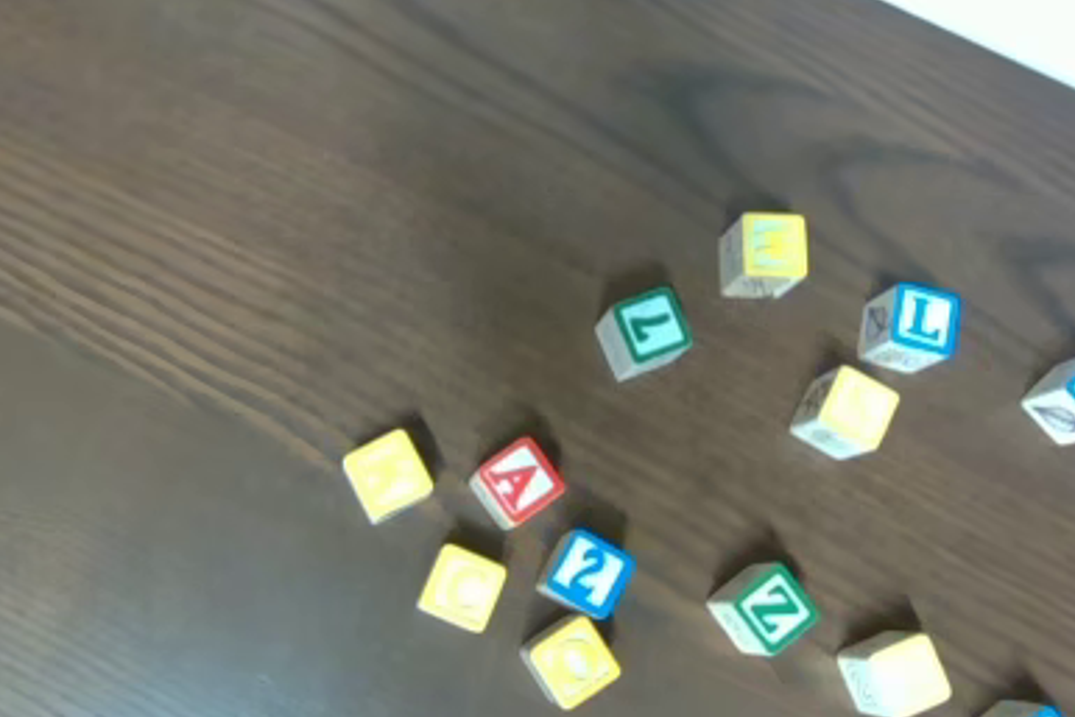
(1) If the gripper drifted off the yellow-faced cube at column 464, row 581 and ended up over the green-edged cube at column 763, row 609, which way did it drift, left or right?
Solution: Right
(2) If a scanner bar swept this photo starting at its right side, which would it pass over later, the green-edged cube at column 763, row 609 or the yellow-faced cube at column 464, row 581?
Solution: The yellow-faced cube
